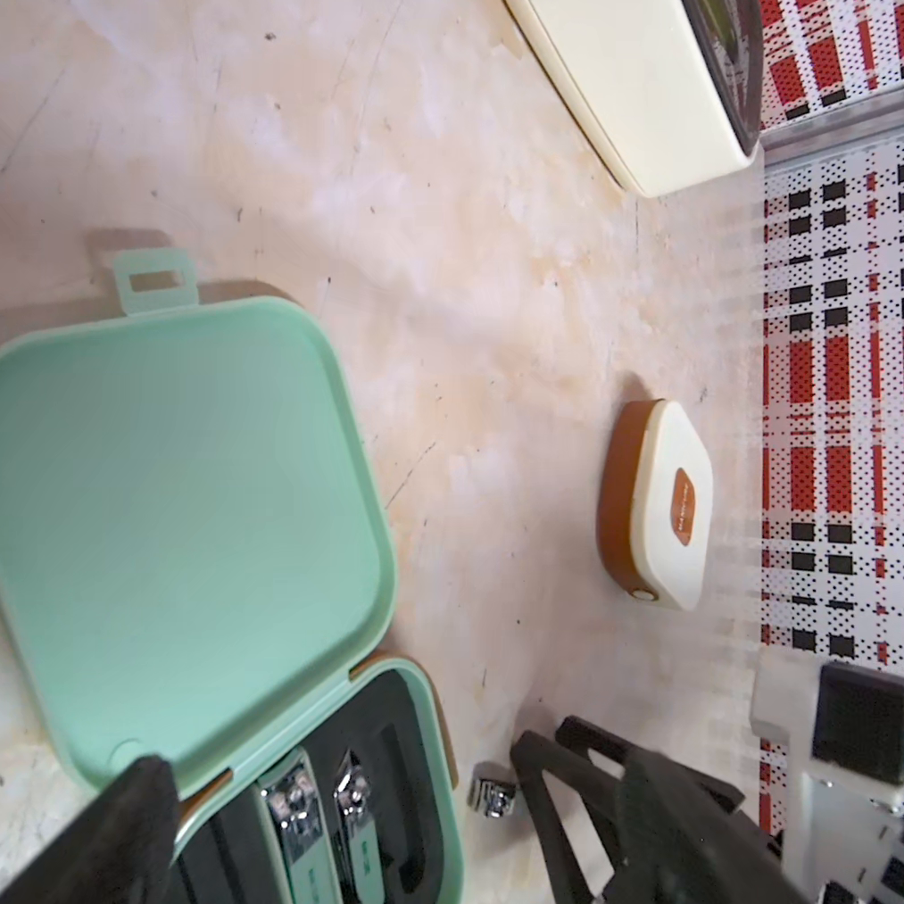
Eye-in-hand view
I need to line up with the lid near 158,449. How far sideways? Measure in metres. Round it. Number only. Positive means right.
-0.06
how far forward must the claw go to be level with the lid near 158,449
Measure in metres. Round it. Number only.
0.07
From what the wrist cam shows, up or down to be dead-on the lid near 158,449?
up
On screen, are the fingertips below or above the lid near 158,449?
below
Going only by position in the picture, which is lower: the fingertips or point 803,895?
point 803,895
